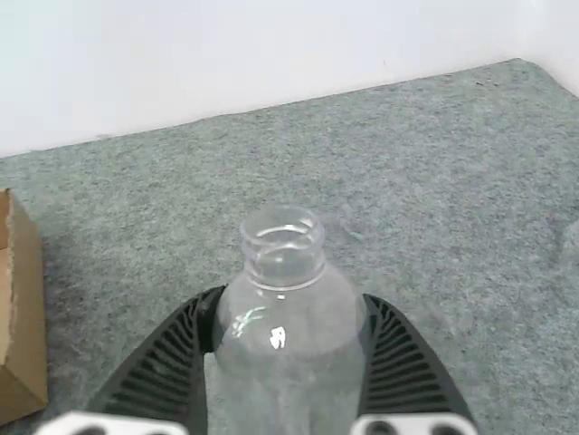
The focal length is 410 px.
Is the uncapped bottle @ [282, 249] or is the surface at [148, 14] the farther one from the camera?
The surface at [148, 14]

